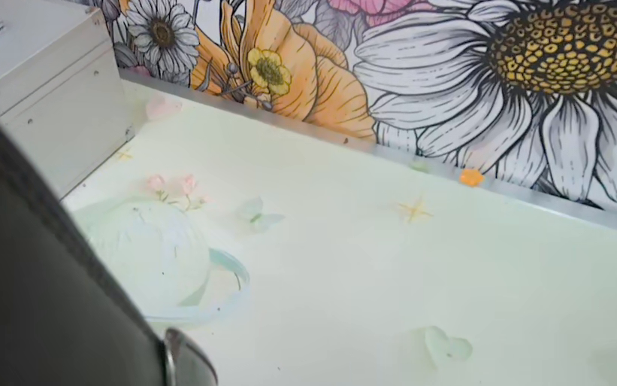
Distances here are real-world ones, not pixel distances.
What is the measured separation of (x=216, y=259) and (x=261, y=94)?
0.25m

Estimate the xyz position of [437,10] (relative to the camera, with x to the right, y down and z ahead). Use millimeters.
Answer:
(107, -154, 498)

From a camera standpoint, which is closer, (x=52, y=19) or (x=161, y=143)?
(x=52, y=19)

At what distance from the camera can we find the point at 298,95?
0.63 metres

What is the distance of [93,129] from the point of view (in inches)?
21.00

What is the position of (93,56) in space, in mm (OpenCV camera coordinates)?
(-228, -136, 497)

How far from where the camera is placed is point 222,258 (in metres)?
0.48

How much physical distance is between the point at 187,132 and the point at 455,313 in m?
0.34

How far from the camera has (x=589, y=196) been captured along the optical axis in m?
0.56

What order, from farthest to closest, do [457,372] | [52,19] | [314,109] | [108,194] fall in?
1. [314,109]
2. [108,194]
3. [52,19]
4. [457,372]

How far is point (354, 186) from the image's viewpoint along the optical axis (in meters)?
0.55

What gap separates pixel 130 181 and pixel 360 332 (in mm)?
285

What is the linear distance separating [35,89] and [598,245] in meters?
0.52

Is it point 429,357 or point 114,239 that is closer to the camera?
point 429,357

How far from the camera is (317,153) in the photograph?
1.923 feet

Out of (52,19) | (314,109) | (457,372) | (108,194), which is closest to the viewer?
(457,372)

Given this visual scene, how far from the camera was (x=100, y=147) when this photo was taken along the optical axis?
553 mm

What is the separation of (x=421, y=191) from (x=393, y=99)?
98 mm

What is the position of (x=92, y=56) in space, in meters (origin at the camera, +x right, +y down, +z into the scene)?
(-0.229, -0.137, 0.497)

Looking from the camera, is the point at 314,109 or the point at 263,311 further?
the point at 314,109

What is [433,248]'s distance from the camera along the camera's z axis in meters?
0.51

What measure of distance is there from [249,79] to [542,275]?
363 millimetres

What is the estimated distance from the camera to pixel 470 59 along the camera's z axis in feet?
1.70
